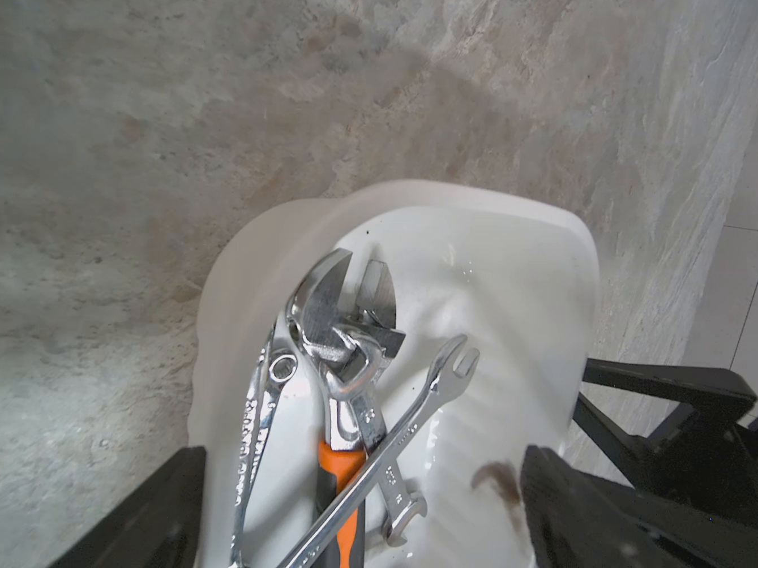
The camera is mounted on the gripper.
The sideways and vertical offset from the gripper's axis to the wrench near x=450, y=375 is 3.6 centimetres right and 4.9 centimetres down.
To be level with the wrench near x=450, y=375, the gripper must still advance 7.1 centimetres.
